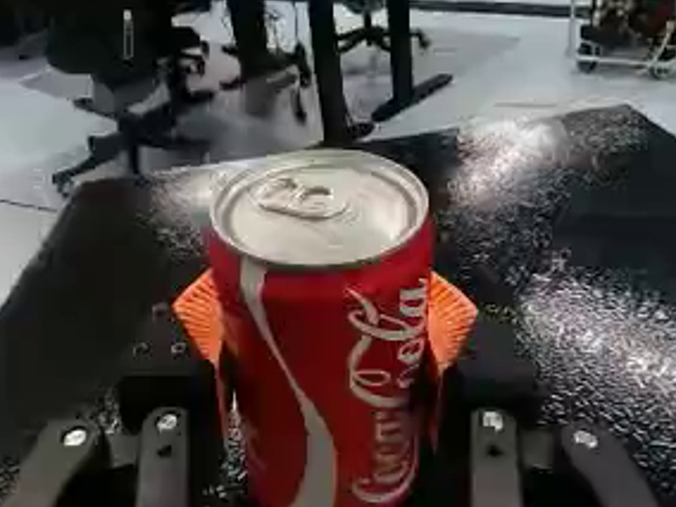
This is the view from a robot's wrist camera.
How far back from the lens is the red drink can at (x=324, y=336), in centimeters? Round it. It's about 14 centimeters away.
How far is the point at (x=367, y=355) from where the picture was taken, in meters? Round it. Roughly 0.14 meters.
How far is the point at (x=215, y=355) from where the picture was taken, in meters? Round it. I'd estimate 0.15 meters.
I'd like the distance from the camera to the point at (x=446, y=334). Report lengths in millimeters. The point at (x=446, y=334) sits about 159 millimeters away.
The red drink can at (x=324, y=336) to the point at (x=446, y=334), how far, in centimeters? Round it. ~4 centimeters
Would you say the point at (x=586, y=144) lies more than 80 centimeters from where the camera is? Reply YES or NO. NO
